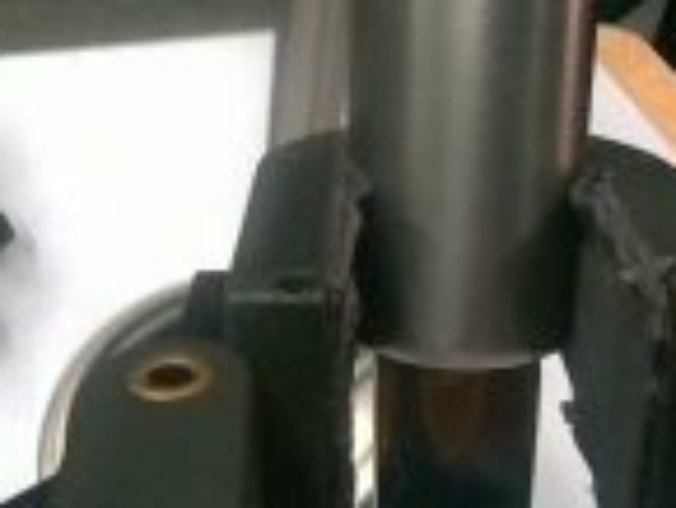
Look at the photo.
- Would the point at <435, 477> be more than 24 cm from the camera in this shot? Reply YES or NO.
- NO.
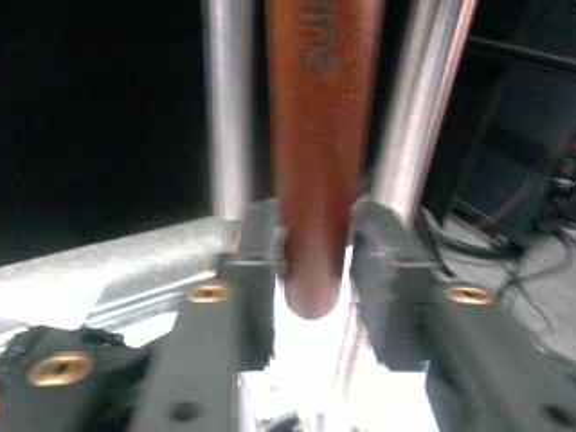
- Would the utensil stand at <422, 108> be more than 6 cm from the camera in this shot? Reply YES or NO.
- YES.
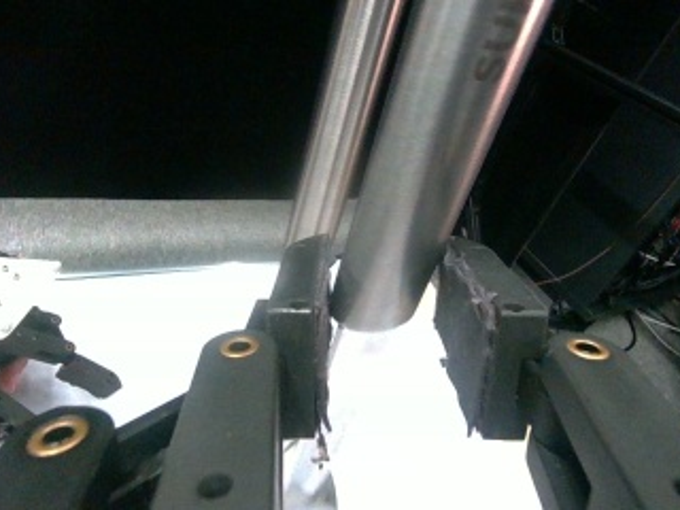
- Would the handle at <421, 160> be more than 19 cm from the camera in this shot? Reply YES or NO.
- NO.
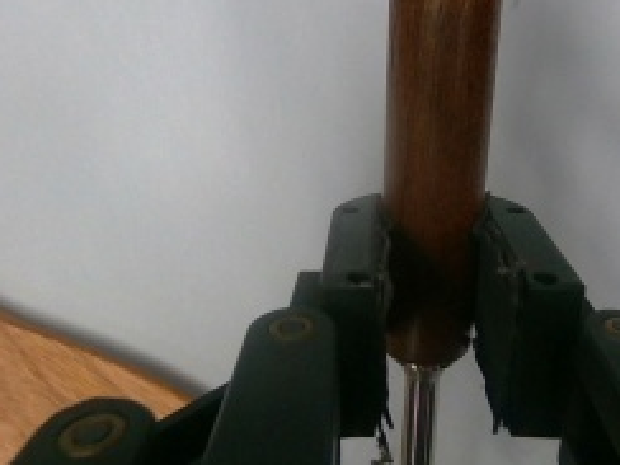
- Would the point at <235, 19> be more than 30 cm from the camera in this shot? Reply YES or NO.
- NO.
